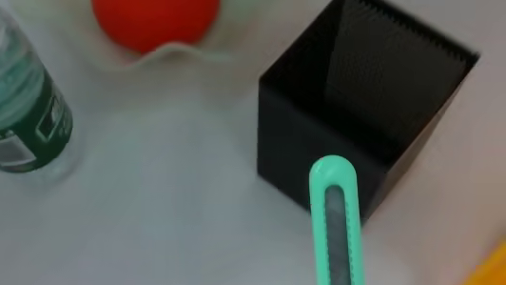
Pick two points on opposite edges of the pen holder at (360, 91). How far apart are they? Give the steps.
True span ≈ 12.4 cm
Edge pixels: (289, 196), (404, 12)
Span in pixels = √((404 − 289)² + (196 − 12)²) = 217 px
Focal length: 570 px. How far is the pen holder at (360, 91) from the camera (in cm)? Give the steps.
Depth = focal length × true span ÷ span in pixels = 570 × 12.4 ÷ 217 = 32.6 cm
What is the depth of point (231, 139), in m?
0.374
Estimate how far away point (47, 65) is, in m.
0.409
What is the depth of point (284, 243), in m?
0.344
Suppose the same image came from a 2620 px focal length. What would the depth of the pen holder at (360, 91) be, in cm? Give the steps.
Depth = focal length × true span ÷ span in pixels = 2620 × 12.4 ÷ 217 = 149.7 cm
